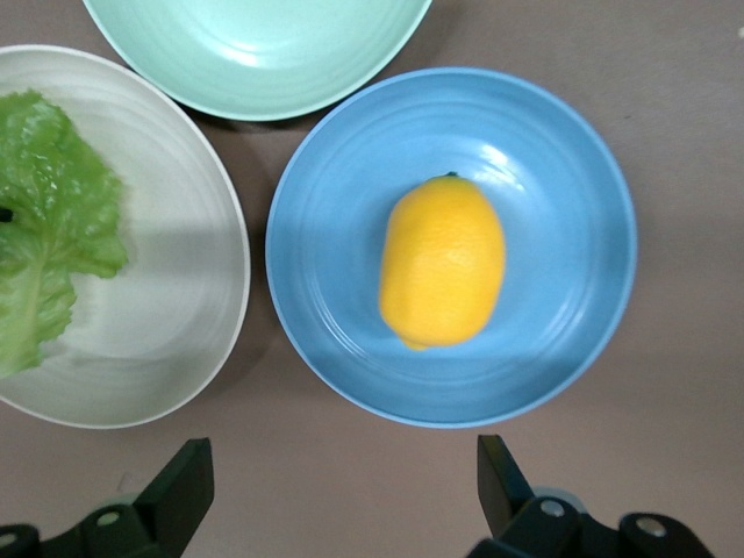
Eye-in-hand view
Camera distance of the blue plate @ (x=558, y=174), in inches? Answer in a sentence. That's 9.3 inches.
For my lab report, what is the width of the blue plate @ (x=558, y=174), in inches? Tell me briefly. Maybe 7.7 inches.
I'd like the distance from the camera to the lemon. Give it in inches. Answer in a sentence. The camera is 8.1 inches from the lemon.
Can I get the width of the lemon, in inches? Tell me briefly. About 2.2 inches across.
Give an estimate of the overall length of the lemon. Give it in inches. Tell me briefly. Roughly 3.3 inches at its longest.
Which object, the lettuce or the beige plate @ (x=174, y=291), has more distance to the camera? Answer in a sentence. The beige plate is the more distant one.
